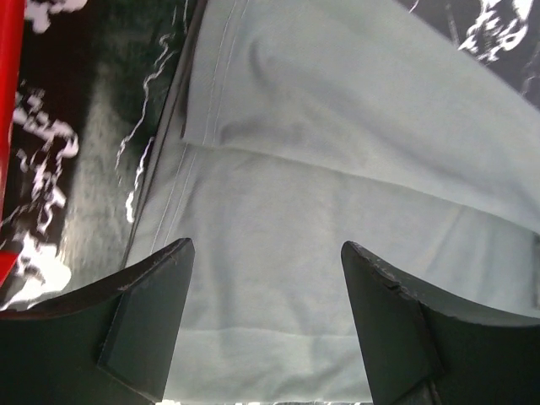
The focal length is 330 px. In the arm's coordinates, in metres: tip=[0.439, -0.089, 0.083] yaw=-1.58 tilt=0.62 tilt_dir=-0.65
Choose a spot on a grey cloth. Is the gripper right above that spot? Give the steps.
Grey cloth: at (340, 126)
Where the gripper would land: (225, 197)
Error right in the image ≈ 0.079 m
Error up in the image ≈ 0.042 m
Image right, in the arm's axes = (cos(yaw), sin(yaw)) = (cos(-1.58), sin(-1.58)) = (-0.009, -1.000)
Image up, in the arm's axes = (-sin(yaw), cos(yaw)) = (1.000, -0.009)
Move = error right × image right + error up × image up = 0.079 × (-0.009, -1.000) + 0.042 × (1.000, -0.009) = (0.041, -0.079) m
Goal = tip + move = (0.439, -0.089) + (0.041, -0.079) = (0.480, -0.168) m
Distance to move = √(0.041² + (-0.079)²) = 0.089 m
Lined up (within 0.02 m)? 0.089 ≥ 0.02, so no
